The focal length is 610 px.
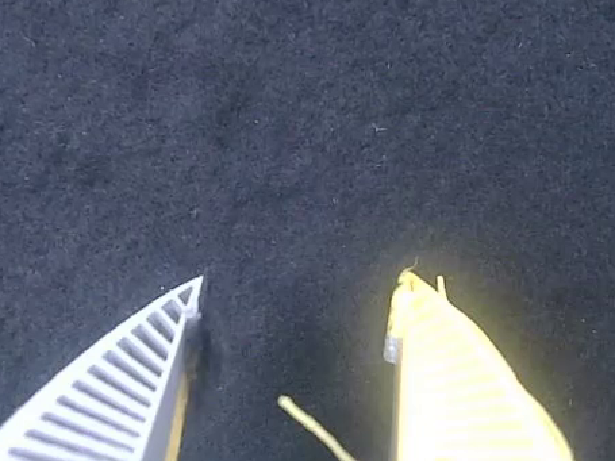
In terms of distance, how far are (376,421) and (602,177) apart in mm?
105

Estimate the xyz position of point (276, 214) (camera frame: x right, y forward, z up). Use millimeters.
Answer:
(-9, 178, 5)

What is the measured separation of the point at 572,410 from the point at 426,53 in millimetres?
115

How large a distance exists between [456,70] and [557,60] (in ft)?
0.12

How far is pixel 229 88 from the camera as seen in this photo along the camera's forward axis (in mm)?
183

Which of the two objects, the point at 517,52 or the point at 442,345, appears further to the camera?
the point at 517,52

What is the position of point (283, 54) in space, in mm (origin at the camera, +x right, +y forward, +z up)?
(-7, 188, 54)

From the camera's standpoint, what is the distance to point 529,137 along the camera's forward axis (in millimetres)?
197

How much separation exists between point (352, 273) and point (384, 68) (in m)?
0.07

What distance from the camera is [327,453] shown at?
16.9 cm

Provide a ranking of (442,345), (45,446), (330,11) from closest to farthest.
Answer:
(45,446) < (442,345) < (330,11)

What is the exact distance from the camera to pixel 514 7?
205 mm

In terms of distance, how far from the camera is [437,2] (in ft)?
0.66

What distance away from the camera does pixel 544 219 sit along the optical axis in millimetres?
193

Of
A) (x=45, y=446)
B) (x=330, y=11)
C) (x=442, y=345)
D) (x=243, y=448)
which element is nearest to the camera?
(x=45, y=446)

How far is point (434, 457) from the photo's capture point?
8.3 centimetres

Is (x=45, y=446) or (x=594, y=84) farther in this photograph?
(x=594, y=84)

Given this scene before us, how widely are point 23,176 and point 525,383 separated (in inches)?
6.05

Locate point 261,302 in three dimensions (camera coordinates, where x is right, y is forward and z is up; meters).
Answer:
(-0.013, 0.173, -0.020)

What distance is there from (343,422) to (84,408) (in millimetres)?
94

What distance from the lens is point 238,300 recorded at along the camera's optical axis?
0.17m

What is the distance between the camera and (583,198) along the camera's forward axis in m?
0.20

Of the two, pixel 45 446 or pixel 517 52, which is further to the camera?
pixel 517 52
